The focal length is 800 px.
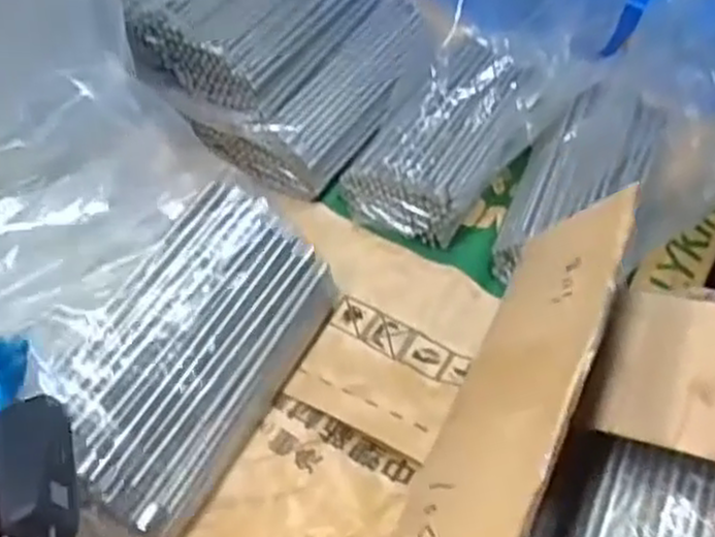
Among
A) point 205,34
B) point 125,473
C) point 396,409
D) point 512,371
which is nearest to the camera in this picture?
point 512,371

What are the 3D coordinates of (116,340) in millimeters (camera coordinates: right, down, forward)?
(-164, 49, 542)

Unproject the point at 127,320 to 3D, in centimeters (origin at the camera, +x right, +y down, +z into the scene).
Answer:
(-15.9, 3.6, 55.2)

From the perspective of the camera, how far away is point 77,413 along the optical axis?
507mm

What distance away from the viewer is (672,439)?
1.443ft

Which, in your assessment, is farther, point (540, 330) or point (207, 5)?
point (207, 5)

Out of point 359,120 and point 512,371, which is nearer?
point 512,371

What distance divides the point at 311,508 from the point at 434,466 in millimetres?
143

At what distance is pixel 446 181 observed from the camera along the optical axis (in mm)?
701

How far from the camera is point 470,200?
0.720 metres

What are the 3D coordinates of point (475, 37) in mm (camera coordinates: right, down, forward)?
(114, -223, 785)

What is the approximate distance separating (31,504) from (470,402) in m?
0.257

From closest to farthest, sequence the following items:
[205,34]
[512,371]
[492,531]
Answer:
[492,531] → [512,371] → [205,34]

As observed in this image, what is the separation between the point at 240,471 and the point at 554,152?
15.94 inches

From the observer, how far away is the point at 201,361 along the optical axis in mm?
556

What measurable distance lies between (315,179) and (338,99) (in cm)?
7.7

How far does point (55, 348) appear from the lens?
0.526 meters

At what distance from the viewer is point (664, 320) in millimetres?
492

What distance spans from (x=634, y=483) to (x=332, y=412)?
0.232 m

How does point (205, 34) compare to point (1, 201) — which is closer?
point (1, 201)

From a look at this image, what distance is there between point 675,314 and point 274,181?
0.388m

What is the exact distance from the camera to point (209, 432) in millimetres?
555

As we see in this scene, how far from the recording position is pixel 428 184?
70.1cm
